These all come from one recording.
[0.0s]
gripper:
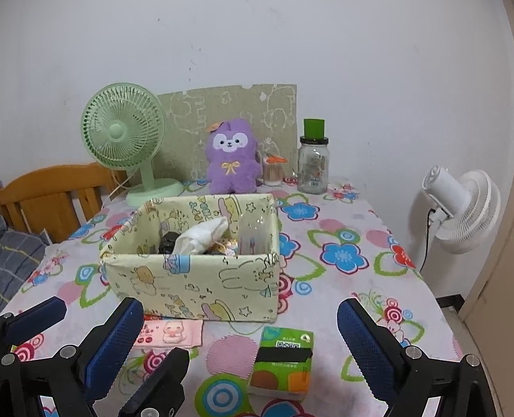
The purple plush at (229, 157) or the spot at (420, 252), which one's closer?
the purple plush at (229, 157)
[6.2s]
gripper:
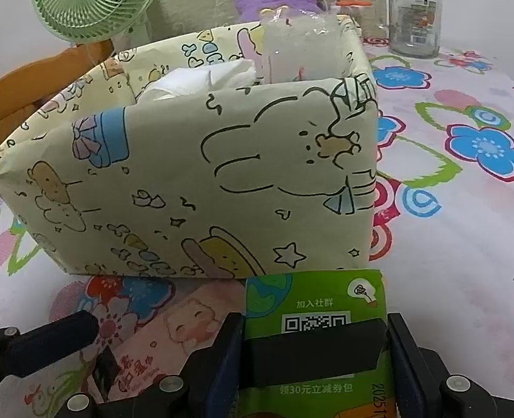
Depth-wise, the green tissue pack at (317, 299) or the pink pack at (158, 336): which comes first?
the green tissue pack
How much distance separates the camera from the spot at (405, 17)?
37 centimeters
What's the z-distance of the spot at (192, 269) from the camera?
16 centimeters
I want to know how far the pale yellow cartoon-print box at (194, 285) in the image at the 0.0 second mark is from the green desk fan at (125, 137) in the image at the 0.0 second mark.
41 centimeters
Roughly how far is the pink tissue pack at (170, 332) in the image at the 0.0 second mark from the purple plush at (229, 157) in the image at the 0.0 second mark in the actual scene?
45 centimeters
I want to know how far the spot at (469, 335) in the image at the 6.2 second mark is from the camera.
11 centimeters
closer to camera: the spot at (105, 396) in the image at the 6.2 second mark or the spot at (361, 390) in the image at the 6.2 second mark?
the spot at (361, 390) in the image at the 6.2 second mark
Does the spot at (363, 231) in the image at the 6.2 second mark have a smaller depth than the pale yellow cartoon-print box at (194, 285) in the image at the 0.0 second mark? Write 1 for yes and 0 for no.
1
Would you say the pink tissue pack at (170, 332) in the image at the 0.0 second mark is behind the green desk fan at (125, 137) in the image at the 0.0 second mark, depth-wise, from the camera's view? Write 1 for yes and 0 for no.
0
